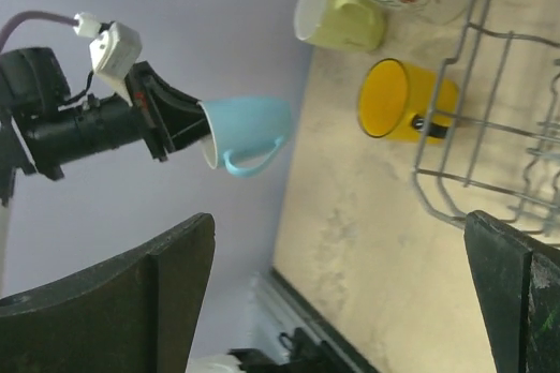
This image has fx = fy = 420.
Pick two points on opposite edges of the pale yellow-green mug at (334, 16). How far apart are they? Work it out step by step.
Actual span ≈ 12.8 cm
Edge pixels: (298, 5), (383, 33)
Span in the image = √((383 − 298)² + (33 − 5)²) = 89 px
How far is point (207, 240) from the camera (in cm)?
14.1
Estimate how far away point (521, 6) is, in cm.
42.7
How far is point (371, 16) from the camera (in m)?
0.562
